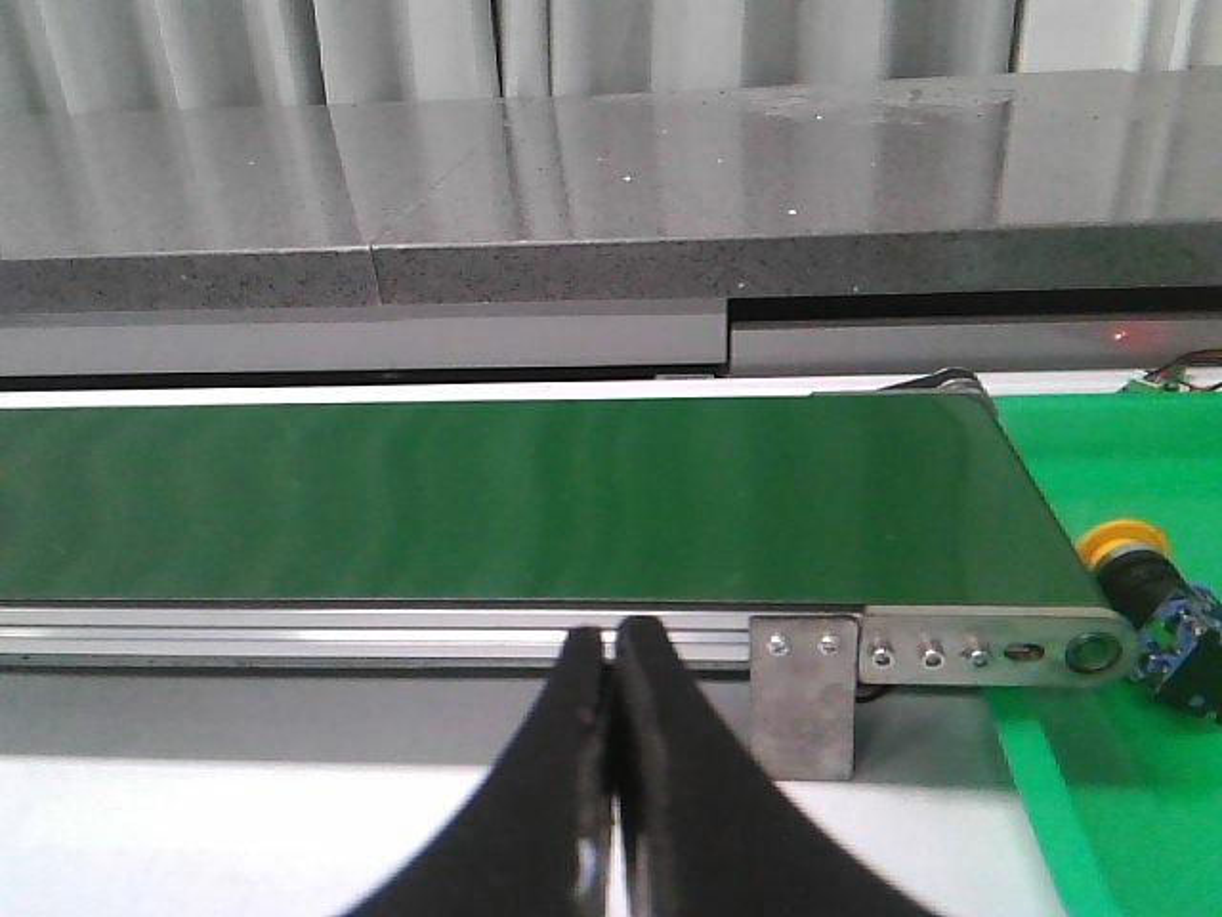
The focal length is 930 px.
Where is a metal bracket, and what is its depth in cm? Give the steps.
Position in the image: (804, 690)
Edges: (751, 699), (854, 699)
Size in the image = 854 − 751 = 103 px
Physical size ≈ 3.1 cm
Depth = focal length × physical size / size in the image = 930 × 3.1 / 103 = 28.0 cm
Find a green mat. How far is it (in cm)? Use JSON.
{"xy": [1129, 461], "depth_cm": 43.8}
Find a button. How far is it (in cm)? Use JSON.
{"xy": [1152, 598], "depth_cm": 31.5}
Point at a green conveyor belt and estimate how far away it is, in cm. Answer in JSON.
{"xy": [495, 499], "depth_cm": 34.6}
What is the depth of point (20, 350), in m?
0.598
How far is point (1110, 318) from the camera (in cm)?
52.6
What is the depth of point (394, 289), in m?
0.547
